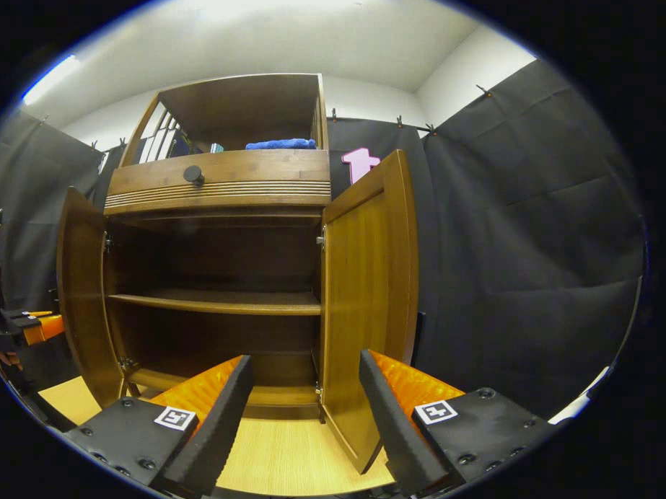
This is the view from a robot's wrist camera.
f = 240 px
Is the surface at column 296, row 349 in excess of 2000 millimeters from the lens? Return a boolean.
false
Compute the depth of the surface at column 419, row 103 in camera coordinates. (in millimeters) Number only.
1717
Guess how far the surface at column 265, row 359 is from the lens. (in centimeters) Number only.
65.3
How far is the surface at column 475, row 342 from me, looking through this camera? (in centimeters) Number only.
73.6
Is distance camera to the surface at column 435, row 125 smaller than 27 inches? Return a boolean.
false
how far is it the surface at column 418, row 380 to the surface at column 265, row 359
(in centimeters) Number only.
69.8
